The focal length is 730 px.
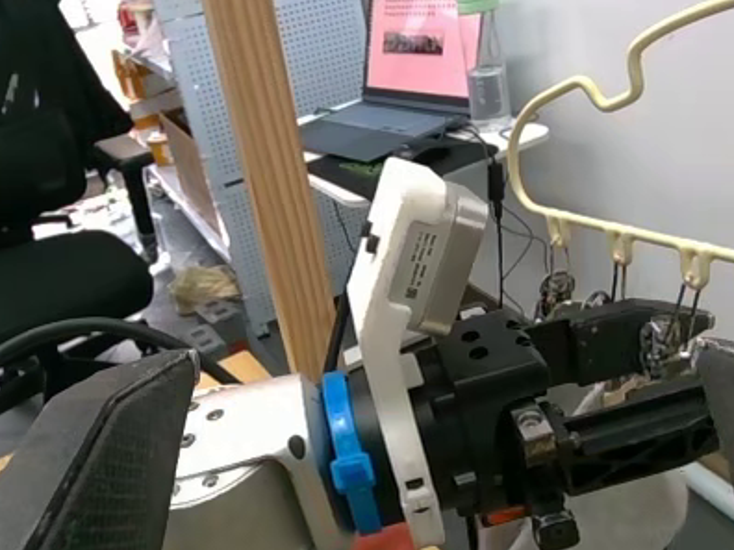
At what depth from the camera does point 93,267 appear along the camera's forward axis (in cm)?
143.4

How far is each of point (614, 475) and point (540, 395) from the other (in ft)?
0.100

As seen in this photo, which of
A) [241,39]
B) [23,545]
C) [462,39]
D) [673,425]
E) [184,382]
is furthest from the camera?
[462,39]

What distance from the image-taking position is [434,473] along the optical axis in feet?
0.676

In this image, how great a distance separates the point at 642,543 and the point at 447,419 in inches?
5.11

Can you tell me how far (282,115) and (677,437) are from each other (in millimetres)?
443

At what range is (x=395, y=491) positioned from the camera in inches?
7.99

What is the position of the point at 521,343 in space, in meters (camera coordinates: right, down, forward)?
(0.046, 0.021, 0.216)

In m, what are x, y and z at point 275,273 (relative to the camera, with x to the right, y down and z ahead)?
(-0.077, -0.001, 0.618)

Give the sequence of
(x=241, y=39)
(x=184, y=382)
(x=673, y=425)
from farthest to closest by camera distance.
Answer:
(x=241, y=39)
(x=673, y=425)
(x=184, y=382)

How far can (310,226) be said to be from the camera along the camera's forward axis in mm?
616

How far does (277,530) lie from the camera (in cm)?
20.1

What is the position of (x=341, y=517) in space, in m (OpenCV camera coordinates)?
(-0.007, 0.070, 0.208)

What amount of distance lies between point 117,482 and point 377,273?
13.4 cm

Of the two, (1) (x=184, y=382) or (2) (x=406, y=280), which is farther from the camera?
(2) (x=406, y=280)

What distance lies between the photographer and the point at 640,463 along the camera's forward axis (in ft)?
0.663

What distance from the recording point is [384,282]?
0.205 m

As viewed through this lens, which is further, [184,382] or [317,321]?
[317,321]

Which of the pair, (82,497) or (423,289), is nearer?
(82,497)

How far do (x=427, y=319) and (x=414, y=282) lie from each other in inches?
0.51

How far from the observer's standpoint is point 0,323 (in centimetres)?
128.8

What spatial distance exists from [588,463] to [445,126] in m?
1.211

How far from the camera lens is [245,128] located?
0.573m
